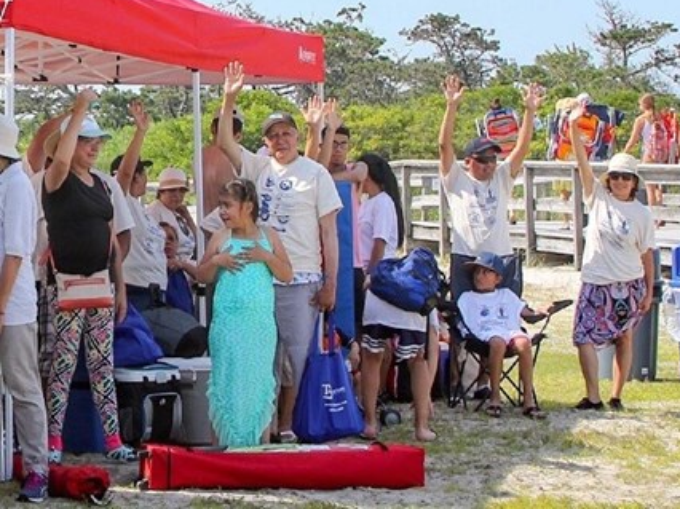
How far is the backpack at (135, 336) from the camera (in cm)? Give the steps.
Endpoints: (129, 305), (129, 367)
Physical size ≈ 32.7 cm
Size in pixels = 367 - 305 = 62 px
Focal length ≈ 1600 px
Distance from the camera = focal length × physical size / size in pixels = 1600 × 32.7 / 62 = 843.9 cm
